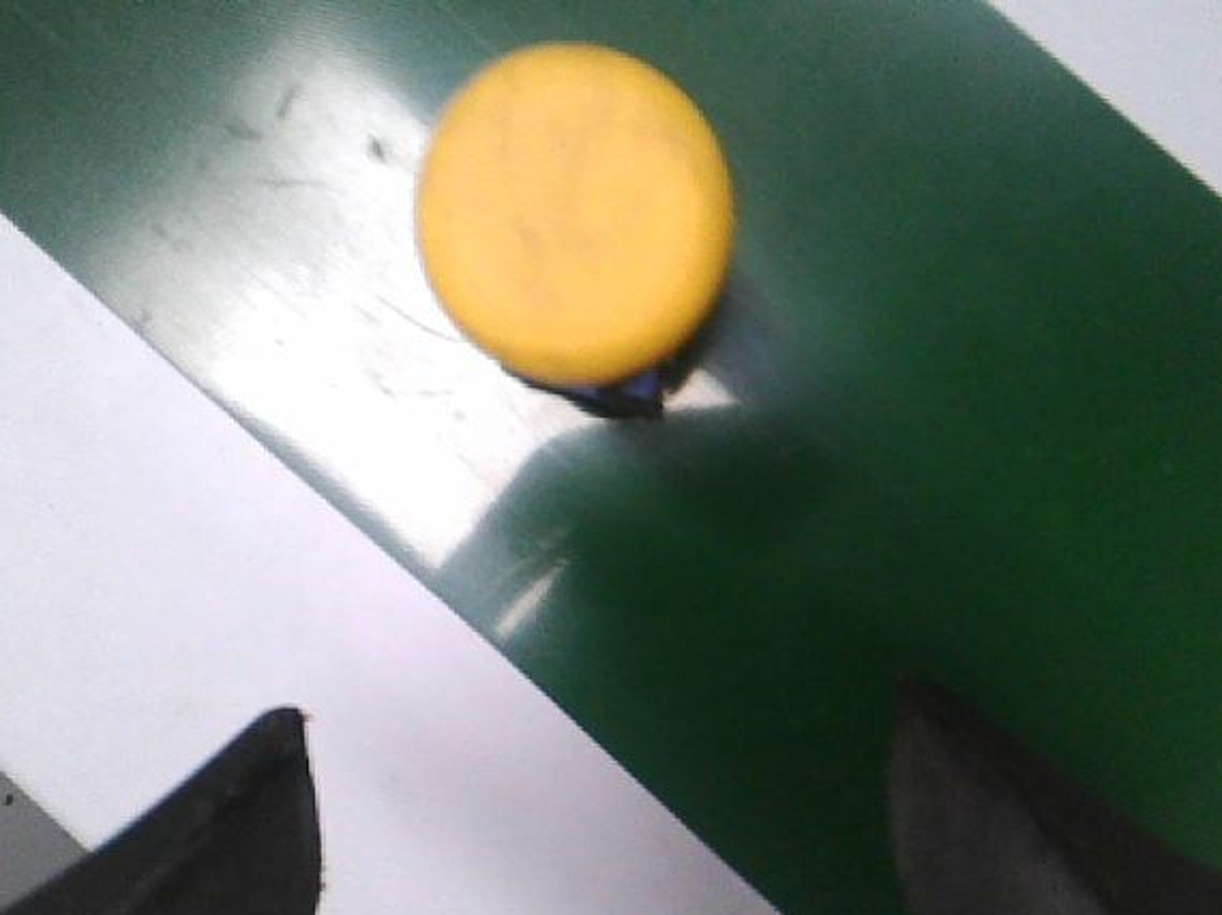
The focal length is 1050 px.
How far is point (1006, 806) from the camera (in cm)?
8.7
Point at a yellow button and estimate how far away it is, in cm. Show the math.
Position in the image: (573, 215)
Endpoints: (416, 213), (732, 213)
Apparent span = 732 - 416 = 316 px
Actual span ≈ 4.0 cm
Depth = focal length × actual span / apparent span = 1050 × 4.0 / 316 = 13.3 cm
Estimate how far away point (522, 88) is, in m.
0.13
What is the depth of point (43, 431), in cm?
27.9
